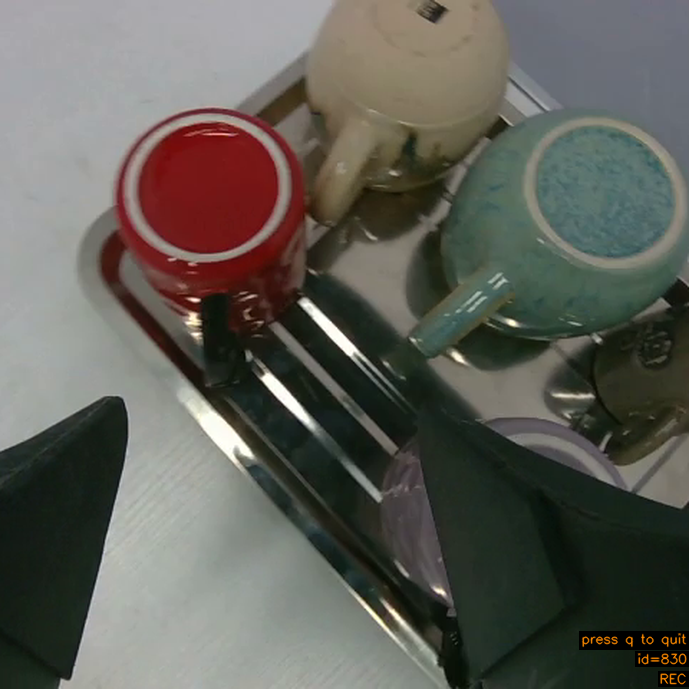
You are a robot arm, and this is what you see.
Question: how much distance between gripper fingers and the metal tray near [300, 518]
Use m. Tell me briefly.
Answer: From the end effector fingertips to the metal tray near [300, 518] it is 0.156 m.

